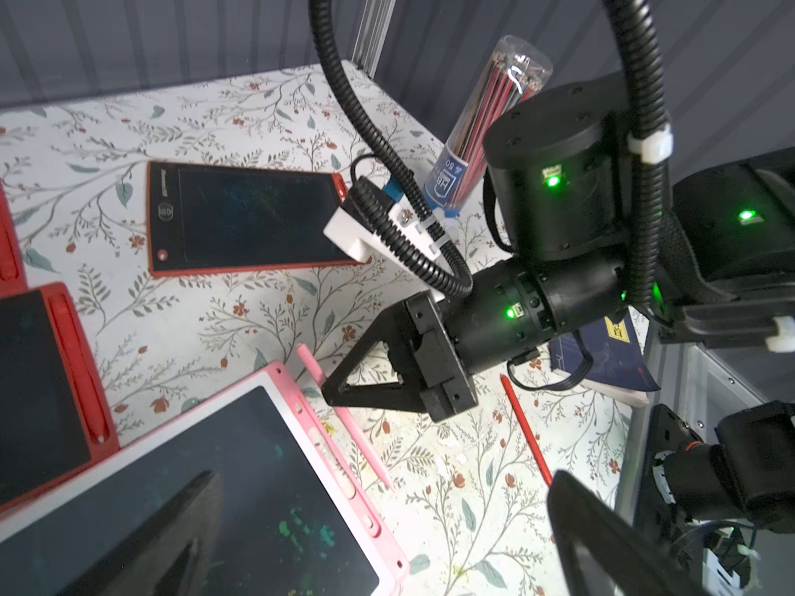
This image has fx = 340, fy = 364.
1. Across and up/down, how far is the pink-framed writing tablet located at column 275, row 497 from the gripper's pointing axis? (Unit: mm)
Left by 79 mm / down by 148 mm.
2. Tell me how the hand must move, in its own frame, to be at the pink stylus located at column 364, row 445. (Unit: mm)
Left by 13 mm / down by 121 mm / forward by 117 mm.
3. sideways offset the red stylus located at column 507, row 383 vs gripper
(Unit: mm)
Right by 140 mm.
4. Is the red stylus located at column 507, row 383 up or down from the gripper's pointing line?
Down.
